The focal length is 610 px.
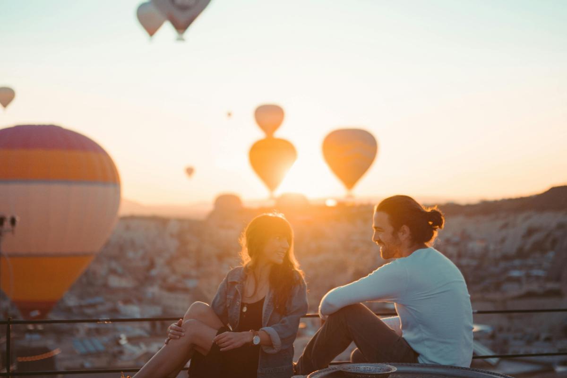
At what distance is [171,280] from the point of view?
49.1 metres

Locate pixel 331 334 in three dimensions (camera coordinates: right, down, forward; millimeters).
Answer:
(211, 640, 2678)

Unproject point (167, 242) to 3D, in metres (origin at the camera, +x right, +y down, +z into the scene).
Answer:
(-10.68, 4.92, 56.22)

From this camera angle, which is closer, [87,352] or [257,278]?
[257,278]

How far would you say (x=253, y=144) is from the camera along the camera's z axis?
3028cm

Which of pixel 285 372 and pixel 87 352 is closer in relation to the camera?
pixel 285 372

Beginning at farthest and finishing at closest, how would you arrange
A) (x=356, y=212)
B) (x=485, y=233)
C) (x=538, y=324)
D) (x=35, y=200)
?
(x=356, y=212) → (x=485, y=233) → (x=538, y=324) → (x=35, y=200)

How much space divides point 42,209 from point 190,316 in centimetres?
1452

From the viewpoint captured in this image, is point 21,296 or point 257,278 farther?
point 21,296

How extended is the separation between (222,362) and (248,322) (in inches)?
10.7

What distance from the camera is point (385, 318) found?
300 cm

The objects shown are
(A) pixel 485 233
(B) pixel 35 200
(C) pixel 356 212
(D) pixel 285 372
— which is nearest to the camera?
(D) pixel 285 372

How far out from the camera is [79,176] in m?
16.2

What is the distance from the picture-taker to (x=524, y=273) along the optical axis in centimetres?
3406

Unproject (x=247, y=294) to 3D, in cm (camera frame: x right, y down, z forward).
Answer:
(-19, 55, 320)

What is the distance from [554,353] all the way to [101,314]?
3785cm

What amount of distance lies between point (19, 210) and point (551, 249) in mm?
29427

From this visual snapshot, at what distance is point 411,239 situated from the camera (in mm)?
2709

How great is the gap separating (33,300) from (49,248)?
1.93m

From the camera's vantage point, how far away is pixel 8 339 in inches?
135

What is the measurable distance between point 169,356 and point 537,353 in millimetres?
2318

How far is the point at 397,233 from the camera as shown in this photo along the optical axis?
271 cm

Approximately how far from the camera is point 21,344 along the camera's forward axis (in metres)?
24.6
